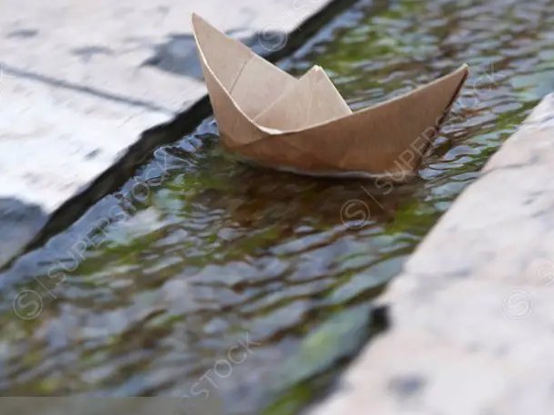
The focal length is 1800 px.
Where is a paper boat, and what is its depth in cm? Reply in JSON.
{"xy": [316, 115], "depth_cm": 126.8}
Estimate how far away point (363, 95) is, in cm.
141.4
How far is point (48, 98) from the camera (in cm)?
137.2
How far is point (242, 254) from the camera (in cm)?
118.4
